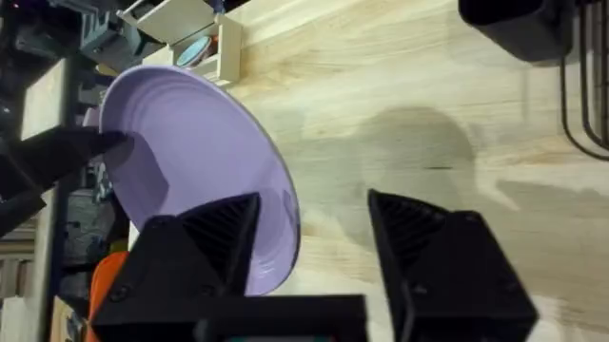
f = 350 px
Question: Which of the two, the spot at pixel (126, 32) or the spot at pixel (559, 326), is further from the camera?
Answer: Farther: the spot at pixel (126, 32)

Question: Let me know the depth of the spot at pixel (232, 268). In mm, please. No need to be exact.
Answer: About 137 mm.

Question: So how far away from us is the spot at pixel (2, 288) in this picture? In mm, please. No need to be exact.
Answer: It's 2030 mm away.

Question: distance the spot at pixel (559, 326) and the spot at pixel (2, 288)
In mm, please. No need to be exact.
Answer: 2711 mm or so.

